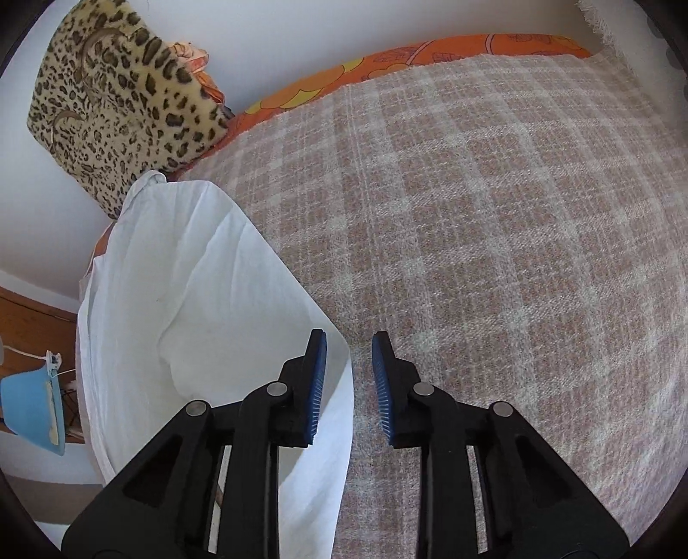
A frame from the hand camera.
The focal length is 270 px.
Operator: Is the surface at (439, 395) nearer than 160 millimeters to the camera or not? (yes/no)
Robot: Yes.
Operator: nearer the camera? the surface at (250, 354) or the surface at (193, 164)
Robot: The surface at (250, 354).
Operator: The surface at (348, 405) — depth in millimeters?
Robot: 124 millimeters.
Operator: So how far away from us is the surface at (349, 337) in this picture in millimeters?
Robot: 139 millimeters.
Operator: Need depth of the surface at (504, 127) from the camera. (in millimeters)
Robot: 136 millimeters.
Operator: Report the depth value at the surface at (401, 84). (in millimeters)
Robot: 180 millimeters.
